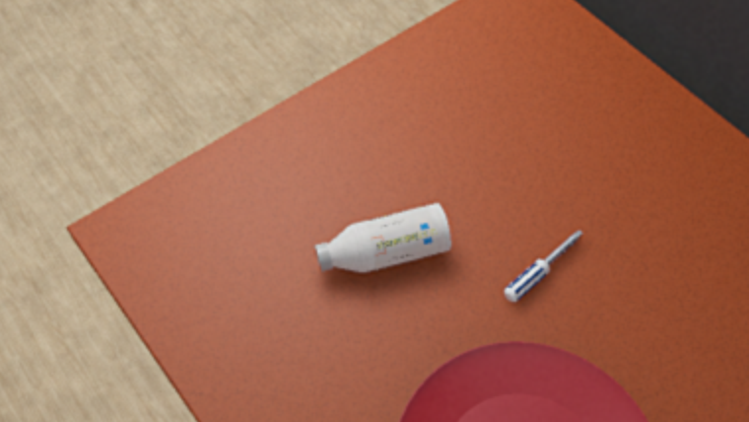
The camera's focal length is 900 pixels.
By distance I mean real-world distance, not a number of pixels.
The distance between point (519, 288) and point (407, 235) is 13.8 cm.
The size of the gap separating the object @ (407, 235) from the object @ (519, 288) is 7.5 cm.
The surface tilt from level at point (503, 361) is 22 degrees.
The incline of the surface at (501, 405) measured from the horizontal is 1 degree.
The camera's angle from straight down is 32 degrees.
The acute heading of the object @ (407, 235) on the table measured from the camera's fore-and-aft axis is 74 degrees.
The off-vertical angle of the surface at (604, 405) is 70 degrees.
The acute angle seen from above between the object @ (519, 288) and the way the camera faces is 47 degrees.
